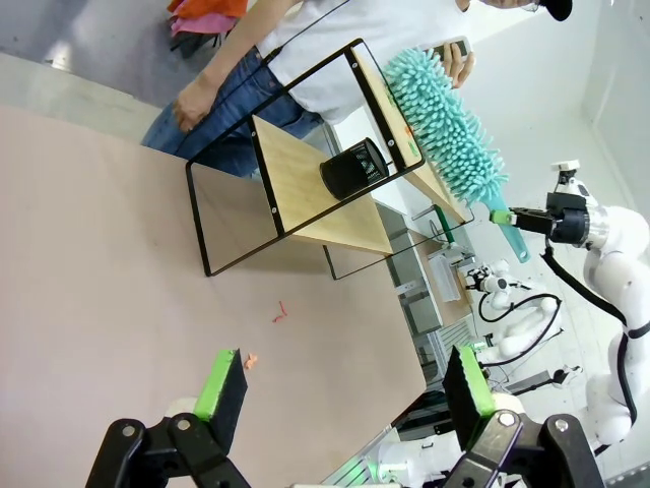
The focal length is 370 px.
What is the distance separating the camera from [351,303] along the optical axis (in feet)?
3.004

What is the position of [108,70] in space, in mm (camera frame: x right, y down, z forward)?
(-950, -783, 1280)

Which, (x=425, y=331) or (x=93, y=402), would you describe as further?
(x=425, y=331)

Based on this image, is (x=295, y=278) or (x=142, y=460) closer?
(x=142, y=460)

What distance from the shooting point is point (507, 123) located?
3.188 metres

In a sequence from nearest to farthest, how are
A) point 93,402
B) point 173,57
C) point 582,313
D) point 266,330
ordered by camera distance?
1. point 93,402
2. point 266,330
3. point 173,57
4. point 582,313

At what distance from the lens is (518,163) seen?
347.2cm

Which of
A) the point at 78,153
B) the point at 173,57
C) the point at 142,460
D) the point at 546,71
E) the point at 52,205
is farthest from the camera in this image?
the point at 546,71

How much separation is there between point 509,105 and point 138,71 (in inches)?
116.85

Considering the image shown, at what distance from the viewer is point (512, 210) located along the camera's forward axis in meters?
0.570

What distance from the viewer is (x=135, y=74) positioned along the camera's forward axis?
4.686 ft

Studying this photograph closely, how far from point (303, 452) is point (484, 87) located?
2.926 metres

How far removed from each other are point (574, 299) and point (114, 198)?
12.626 feet

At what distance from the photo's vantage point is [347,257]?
0.995 m

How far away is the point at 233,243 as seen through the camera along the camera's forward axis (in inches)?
24.85

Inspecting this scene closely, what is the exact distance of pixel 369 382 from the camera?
0.829 metres

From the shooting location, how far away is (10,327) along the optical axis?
0.886 ft

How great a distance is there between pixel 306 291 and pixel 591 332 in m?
3.502

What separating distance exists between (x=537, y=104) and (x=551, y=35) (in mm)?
1012

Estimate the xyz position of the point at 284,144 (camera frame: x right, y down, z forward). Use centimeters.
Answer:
(-6.4, -16.7, 57.1)

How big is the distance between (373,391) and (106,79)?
155.7cm

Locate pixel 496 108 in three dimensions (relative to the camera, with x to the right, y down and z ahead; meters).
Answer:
(1.539, -1.269, 2.899)

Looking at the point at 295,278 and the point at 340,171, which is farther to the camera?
the point at 295,278
